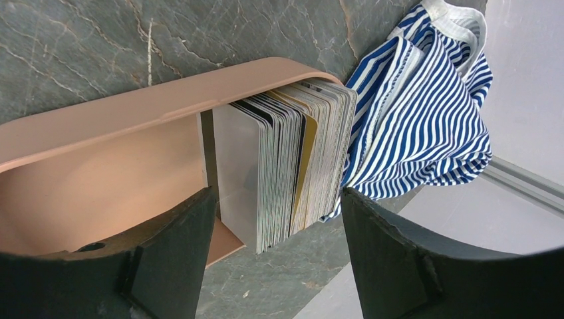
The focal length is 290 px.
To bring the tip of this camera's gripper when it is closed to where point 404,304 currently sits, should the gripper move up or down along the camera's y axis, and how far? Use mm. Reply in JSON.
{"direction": "down", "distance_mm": 21}

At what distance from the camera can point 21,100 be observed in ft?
0.382

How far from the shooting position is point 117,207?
0.159m

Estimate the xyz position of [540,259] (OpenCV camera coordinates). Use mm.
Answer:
(36, 14, 39)

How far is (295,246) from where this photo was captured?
0.308 metres

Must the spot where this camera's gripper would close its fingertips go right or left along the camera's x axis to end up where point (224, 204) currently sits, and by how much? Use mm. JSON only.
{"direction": "left", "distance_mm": 33}

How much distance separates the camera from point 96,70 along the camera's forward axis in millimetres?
126

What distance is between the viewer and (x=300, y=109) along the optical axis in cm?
13.3

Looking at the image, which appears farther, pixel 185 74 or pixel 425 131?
pixel 425 131

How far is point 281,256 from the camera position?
30.1 cm

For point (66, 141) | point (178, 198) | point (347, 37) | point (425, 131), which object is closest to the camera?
point (66, 141)

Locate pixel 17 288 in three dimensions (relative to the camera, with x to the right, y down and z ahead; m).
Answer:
(-0.038, 0.019, 0.042)

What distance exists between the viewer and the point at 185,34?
0.140 meters

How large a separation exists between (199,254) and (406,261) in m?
0.081

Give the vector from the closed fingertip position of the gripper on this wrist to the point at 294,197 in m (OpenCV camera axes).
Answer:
(0.009, 0.003, 0.009)

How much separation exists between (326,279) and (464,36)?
1.110ft

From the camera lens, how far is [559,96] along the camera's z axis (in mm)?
323

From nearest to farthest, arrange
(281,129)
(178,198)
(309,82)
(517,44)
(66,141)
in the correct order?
1. (66,141)
2. (281,129)
3. (309,82)
4. (178,198)
5. (517,44)

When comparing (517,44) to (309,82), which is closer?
(309,82)

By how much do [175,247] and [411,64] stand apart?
20.4 centimetres

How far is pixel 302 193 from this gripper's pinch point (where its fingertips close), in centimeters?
1.8

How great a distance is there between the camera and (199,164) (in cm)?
17.7

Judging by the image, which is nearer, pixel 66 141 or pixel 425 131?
pixel 66 141

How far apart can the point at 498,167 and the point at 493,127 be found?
70mm

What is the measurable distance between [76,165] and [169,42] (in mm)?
74

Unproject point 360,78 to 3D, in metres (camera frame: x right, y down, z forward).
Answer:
(0.060, -0.062, 0.217)

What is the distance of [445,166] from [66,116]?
14.47 inches
